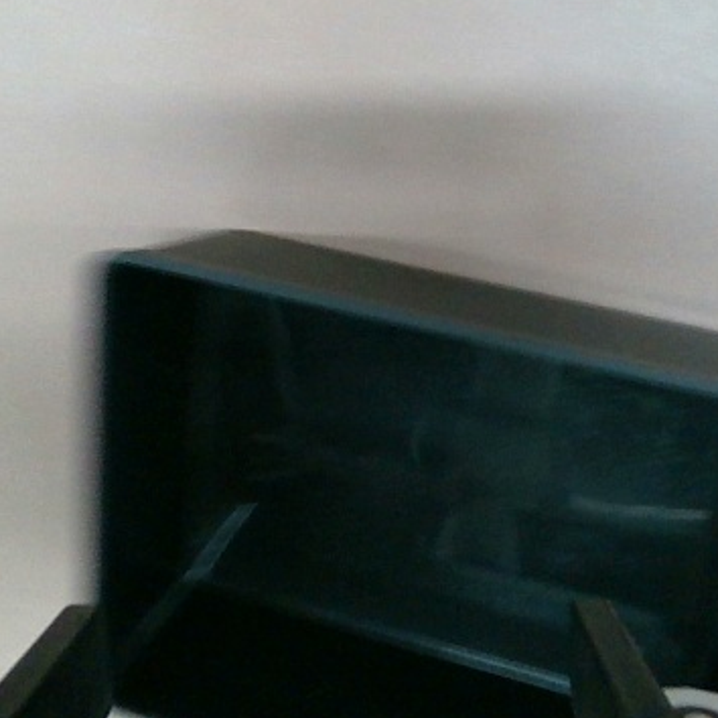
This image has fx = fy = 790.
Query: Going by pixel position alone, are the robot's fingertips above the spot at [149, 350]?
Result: no
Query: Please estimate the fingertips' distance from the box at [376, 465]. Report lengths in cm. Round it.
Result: ~25cm
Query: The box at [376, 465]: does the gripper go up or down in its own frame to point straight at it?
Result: down
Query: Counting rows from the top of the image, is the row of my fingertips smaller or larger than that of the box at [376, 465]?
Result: larger
